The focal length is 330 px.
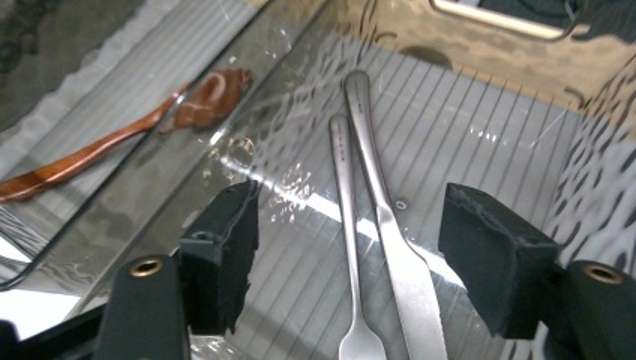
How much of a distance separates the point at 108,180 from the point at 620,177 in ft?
0.682

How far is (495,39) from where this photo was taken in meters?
0.207

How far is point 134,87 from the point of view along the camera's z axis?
25.4cm

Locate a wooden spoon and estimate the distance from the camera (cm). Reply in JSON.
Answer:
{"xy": [113, 138], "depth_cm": 21.8}

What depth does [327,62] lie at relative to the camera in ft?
0.659

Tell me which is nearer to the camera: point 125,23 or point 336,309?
point 336,309

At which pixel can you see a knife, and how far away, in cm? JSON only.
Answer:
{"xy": [390, 225], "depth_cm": 18.4}

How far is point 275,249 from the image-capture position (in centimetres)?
18.7

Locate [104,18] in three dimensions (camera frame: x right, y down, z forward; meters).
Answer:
(-0.171, -0.131, 0.260)

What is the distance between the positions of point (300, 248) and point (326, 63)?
11.3 centimetres

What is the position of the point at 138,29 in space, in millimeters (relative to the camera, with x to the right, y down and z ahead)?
(-151, -129, 275)

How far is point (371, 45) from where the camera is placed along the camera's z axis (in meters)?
0.246

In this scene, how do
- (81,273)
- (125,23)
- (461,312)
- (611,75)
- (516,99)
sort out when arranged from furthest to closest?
(125,23) → (516,99) → (611,75) → (461,312) → (81,273)

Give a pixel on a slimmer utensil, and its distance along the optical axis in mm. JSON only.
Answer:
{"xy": [345, 225], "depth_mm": 188}

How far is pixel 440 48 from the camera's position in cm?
23.0

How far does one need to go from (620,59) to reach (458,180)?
107mm

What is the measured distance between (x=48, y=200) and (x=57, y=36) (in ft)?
0.398

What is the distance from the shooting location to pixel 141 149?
13.6 centimetres

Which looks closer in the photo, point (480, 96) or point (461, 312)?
point (461, 312)

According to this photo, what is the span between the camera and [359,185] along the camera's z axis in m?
0.200
